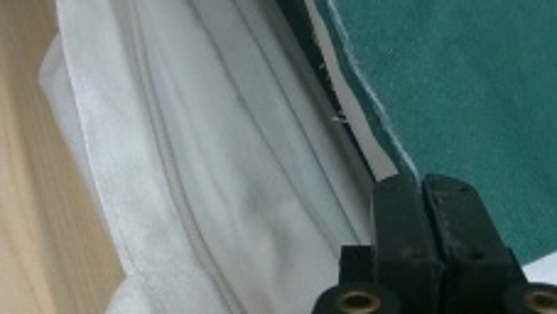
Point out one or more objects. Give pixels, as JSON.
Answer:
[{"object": "green-patch hem", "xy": [344, 62]}]

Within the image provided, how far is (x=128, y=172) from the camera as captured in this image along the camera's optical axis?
0.169m

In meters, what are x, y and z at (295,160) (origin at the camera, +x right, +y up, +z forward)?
(0.007, -0.001, 0.192)

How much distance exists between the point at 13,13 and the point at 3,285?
0.112 metres

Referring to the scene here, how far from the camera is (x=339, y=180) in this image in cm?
20.8

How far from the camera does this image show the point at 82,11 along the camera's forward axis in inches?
7.48

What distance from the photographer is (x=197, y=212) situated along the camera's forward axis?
0.173 m

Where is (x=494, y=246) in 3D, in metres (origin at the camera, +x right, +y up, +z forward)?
(0.033, -0.014, 0.078)

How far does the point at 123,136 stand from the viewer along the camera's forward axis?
0.570 ft

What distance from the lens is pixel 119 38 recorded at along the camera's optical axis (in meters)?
0.191

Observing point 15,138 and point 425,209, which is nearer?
point 425,209

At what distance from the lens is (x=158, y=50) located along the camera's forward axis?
0.195 metres

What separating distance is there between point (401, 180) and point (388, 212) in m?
0.023

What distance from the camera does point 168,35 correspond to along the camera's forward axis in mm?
194

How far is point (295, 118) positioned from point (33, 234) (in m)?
0.096

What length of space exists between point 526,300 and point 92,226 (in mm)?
158

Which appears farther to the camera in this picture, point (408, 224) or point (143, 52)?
point (143, 52)

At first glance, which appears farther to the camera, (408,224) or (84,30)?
(84,30)
